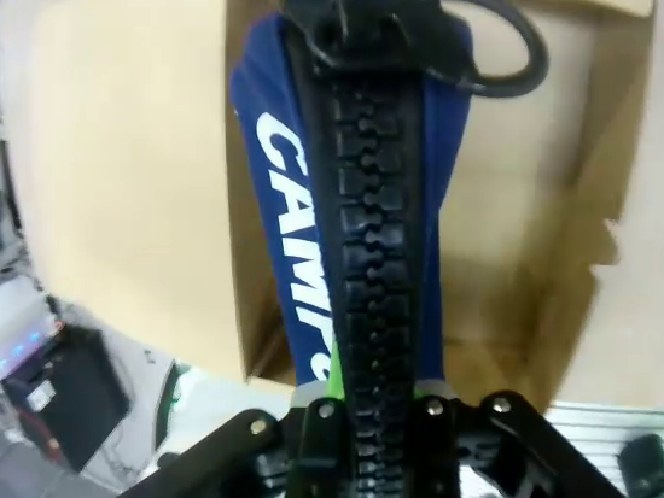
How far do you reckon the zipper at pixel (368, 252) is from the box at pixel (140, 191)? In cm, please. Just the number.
18.9
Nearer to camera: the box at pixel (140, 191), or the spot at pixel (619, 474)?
box at pixel (140, 191)
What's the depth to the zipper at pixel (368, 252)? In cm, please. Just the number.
8.9
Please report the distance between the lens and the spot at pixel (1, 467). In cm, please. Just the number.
212.5
